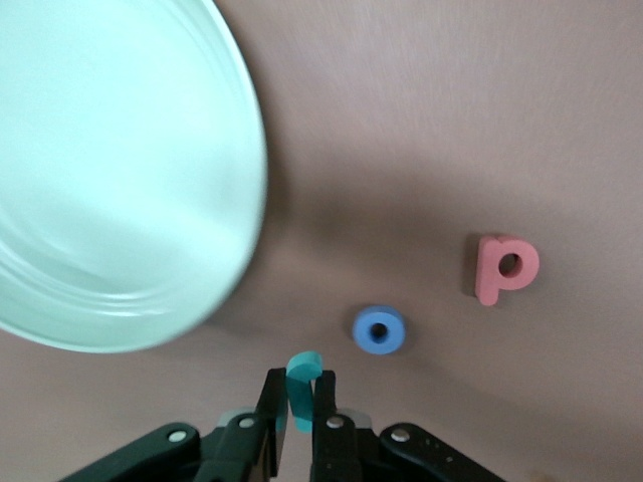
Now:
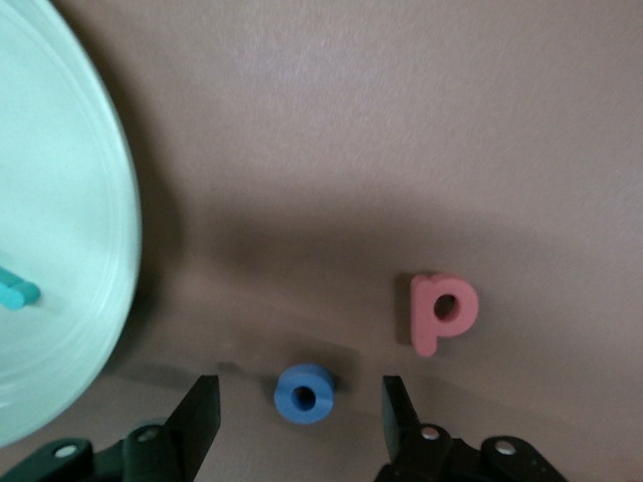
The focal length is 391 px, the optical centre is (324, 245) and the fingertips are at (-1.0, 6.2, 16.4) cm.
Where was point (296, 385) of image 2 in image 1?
[372, 321]
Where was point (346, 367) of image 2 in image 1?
[416, 310]
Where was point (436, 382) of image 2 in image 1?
[494, 329]
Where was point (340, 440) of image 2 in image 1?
[406, 372]
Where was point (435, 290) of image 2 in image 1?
[501, 249]
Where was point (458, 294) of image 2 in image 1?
[522, 254]
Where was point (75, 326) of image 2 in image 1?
[199, 264]
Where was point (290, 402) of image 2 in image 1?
[366, 335]
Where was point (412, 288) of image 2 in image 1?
[480, 246]
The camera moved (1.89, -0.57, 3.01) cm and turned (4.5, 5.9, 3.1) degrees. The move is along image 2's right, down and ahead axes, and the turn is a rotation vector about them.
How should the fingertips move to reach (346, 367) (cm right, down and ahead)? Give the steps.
Match in image 1: (416, 310)
Lens distortion: small
With the camera's turn undone = (416, 310) rotated by (-4.5, -5.9, -3.1) degrees = (380, 336)
Disparity in x = 380 - 346 = 34 px
Pixels from centre = 380 - 324 = 56 px
Depth = (focal length · move right - pixels from centre · move ahead) / disparity = (391 · 1.89 - 56 · 3.01) / 34 = (738.99 - 168.56) / 34 = 570.43 / 34 = 16.8 cm
Right of the camera = (x - centre x) · depth / focal length = (346 - 324) · 16.8 / 391 = 0.9 cm
Down from the camera = (y - centre y) · depth / focal length = (367 - 245) · 16.8 / 391 = 5.2 cm
Offset = (right, down, depth) - fingertips = (0.9, 5.2, 16.8) - (-1.0, 6.2, 16.4) = (1.9, -1.0, 0.4) cm
Between the fingers? yes
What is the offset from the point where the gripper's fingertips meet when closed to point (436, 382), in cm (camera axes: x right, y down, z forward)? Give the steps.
Match in image 1: (494, 329)
Lens distortion: small
With the camera's turn undone = (494, 329) rotated by (-4.5, -5.9, -3.1) degrees = (456, 350)
Disparity in y = 350 - 382 = -32 px
Pixels from centre = 350 - 245 = 105 px
Depth = (focal length · move down - pixels from centre · move ahead) / disparity = (391 · (-0.57) - 105 · 3.01) / (-32) = (-222.87 - 316.05) / (-32) = -538.92 / (-32) = 16.8 cm
Right of the camera = (x - centre x) · depth / focal length = (436 - 324) · 16.8 / 391 = 4.8 cm
Down from the camera = (y - centre y) · depth / focal length = (382 - 245) · 16.8 / 391 = 5.9 cm
Offset = (right, down, depth) - fingertips = (4.8, 5.9, 16.8) - (-1.0, 6.2, 16.4) = (5.8, -0.3, 0.4) cm
Between the fingers? no
